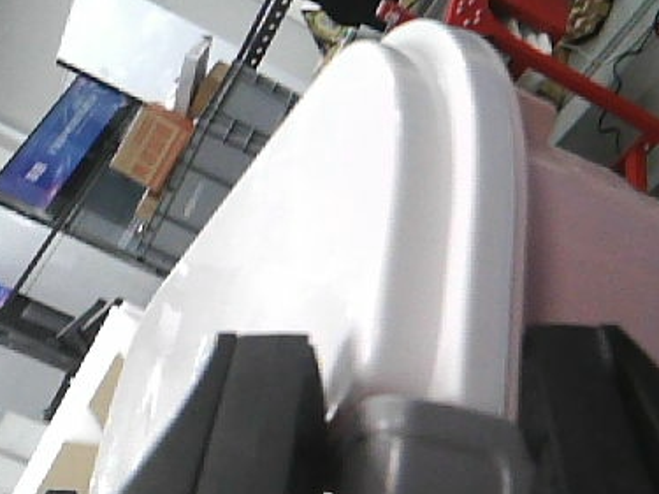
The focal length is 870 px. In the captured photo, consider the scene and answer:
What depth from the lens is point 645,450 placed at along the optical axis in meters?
0.087

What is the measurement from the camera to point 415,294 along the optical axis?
0.365ft

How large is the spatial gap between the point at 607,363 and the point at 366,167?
52mm

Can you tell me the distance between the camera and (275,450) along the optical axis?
0.091 metres

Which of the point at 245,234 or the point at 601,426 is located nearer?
the point at 601,426

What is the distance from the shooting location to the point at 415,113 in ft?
0.445

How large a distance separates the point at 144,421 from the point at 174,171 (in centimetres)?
214.8

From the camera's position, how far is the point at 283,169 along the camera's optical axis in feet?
0.694

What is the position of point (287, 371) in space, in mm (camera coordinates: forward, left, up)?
(101, 4, -14)

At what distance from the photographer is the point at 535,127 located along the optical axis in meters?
0.164

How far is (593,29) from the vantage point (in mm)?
3135

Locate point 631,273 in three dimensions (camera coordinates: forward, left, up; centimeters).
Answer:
(14.2, -5.0, -0.4)

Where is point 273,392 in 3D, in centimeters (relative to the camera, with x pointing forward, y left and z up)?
(9.8, 0.6, -1.6)

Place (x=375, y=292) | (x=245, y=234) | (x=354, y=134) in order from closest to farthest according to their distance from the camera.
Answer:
1. (x=375, y=292)
2. (x=354, y=134)
3. (x=245, y=234)

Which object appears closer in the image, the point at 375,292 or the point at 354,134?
the point at 375,292

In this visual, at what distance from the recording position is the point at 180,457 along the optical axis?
0.091 m

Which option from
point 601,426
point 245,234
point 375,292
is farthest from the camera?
point 245,234

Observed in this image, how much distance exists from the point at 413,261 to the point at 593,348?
0.083ft

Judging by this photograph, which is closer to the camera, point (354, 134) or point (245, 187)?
point (354, 134)

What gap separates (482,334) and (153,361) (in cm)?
19.3

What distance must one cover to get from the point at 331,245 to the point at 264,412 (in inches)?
2.03

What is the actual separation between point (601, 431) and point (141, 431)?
0.217m

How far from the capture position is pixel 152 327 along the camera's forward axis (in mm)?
312
